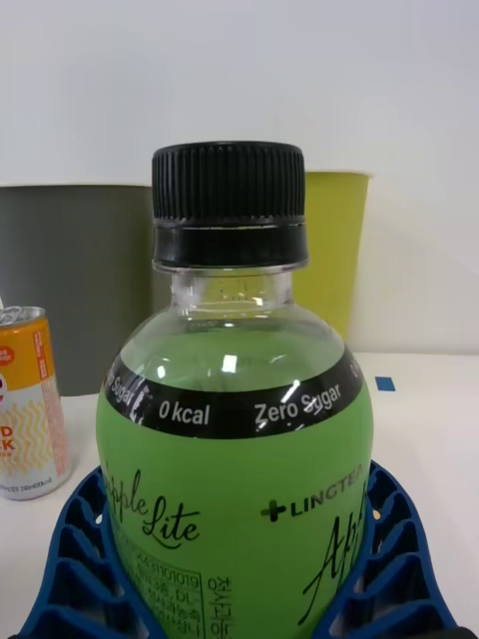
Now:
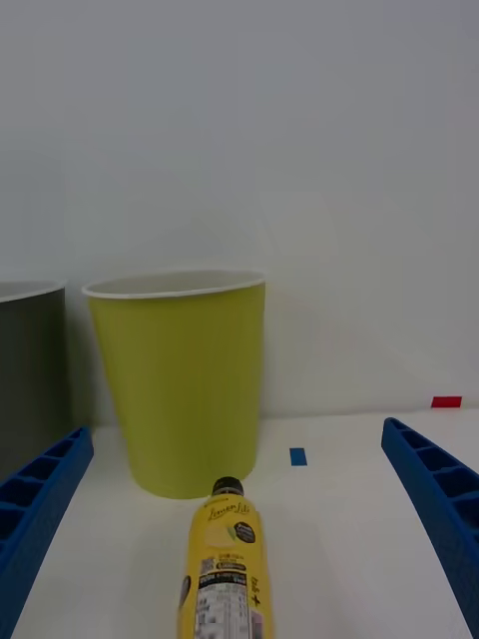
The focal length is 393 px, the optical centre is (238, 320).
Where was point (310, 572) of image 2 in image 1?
[406, 479]
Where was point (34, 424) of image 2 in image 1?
[119, 321]
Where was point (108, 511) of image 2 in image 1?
hidden
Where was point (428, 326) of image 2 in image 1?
out of view
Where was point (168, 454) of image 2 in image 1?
hidden
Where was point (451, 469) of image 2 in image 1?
on the gripper
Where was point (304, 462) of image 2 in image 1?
[392, 388]
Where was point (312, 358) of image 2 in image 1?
[406, 287]
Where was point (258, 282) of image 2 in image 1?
[363, 170]
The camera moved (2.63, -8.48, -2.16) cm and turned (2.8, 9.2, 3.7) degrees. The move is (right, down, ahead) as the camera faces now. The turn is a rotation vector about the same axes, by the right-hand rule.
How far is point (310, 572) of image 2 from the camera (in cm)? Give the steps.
Same point in image 1: (406, 479)
Lens distortion: small
Without the rotation = (406, 479) rotated by (-2.8, -9.2, -3.7) degrees = (348, 483)
Parallax in y = 483 - 572 = -89 px
Pixels from centre = 483 - 320 = 163 px
Depth = (focal length * move down - pixels from centre * move ahead) / parallax = (393 * (-8.48) - 163 * (-2.16)) / (-89) = (-3332.64 - (-352.08)) / (-89) = -2980.56 / (-89) = 33.5 cm
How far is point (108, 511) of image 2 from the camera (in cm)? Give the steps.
Same point in image 1: hidden, so can't triangulate
Estimated depth ≈ 41.1 cm
